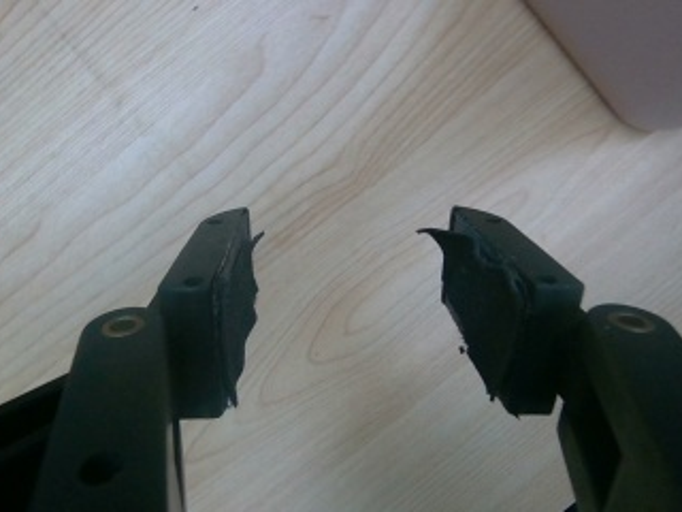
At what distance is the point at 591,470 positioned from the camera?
0.070 meters

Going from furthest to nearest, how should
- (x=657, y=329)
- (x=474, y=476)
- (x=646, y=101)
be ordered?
1. (x=474, y=476)
2. (x=646, y=101)
3. (x=657, y=329)

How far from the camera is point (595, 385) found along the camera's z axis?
0.070 meters

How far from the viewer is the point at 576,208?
0.219m

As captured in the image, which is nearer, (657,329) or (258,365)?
(657,329)

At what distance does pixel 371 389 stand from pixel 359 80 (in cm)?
14.3

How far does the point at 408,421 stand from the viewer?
21.5 cm

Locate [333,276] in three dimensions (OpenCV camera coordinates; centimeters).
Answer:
(-0.4, 0.9, 21.5)

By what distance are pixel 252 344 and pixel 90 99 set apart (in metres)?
0.136

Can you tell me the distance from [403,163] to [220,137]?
8.5cm

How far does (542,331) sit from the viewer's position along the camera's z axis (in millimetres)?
81

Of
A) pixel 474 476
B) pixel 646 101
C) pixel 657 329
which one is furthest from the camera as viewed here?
pixel 474 476

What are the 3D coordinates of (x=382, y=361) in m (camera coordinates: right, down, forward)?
(0.019, 0.049, 0.217)

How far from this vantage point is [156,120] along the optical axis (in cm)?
20.9

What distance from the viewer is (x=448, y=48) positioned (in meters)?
0.213

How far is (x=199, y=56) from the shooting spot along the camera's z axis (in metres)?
0.208

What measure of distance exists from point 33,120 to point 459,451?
9.87 inches

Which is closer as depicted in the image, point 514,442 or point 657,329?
point 657,329

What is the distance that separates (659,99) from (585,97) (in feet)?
0.108

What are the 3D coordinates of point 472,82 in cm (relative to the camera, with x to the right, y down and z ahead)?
(6.0, -8.0, 21.4)

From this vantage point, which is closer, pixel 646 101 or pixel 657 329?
pixel 657 329

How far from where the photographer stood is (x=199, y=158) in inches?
8.27

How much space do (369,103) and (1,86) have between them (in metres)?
0.172
